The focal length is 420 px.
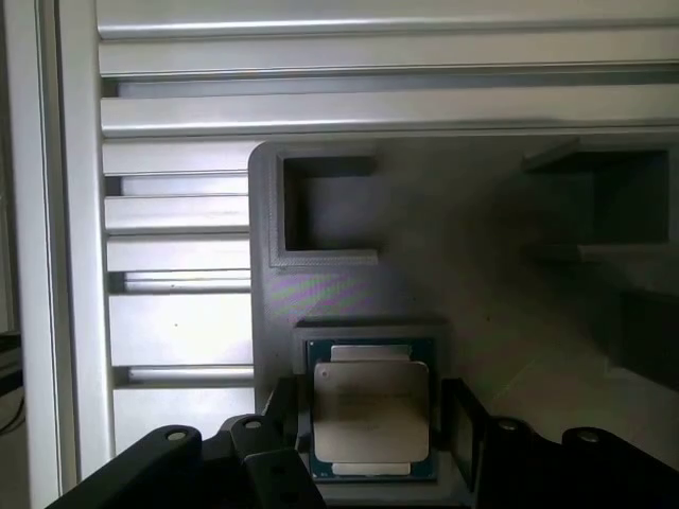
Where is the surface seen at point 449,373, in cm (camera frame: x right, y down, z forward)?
(4.1, 4.3, 15.6)

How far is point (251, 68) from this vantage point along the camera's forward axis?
16.6 centimetres

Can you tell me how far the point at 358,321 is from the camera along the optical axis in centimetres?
16.0

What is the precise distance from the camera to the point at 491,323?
0.16 meters

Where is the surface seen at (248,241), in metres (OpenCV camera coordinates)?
(-0.036, -0.007, 0.167)

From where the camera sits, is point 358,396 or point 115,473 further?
point 358,396

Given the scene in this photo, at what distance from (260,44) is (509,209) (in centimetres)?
11.7

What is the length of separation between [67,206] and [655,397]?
24.8cm

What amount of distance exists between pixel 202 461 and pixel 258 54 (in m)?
0.15

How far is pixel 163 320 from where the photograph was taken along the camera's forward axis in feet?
0.56

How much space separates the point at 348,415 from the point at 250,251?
7.1 cm

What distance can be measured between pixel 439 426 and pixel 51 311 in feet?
0.53

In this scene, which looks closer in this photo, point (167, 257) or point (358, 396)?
point (358, 396)

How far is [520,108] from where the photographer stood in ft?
0.53

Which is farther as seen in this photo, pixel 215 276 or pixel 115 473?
pixel 215 276

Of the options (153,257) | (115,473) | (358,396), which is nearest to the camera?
(115,473)

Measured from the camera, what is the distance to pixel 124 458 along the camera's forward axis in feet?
0.29

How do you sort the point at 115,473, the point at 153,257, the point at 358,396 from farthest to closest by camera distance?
the point at 153,257
the point at 358,396
the point at 115,473

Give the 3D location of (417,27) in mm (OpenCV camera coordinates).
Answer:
(31, -92, 163)

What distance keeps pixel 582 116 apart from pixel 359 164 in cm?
9.6

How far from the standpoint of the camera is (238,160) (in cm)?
16.6

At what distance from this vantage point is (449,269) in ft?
0.53

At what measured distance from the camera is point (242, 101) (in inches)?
6.48
